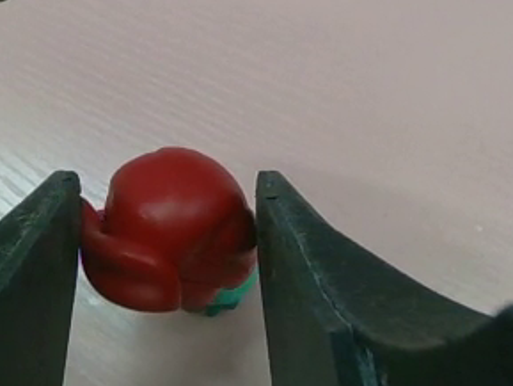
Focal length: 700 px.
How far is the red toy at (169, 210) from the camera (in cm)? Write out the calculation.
Physical span ≈ 3.3 cm
Opposite edges: (169, 148), (169, 310)
Span in the image = 310 − 148 = 162 px
Depth = focal length × physical span / span in the image = 700 × 3.3 / 162 = 14.3 cm
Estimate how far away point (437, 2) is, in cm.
20.5
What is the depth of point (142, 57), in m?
0.212
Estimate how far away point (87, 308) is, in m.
0.183
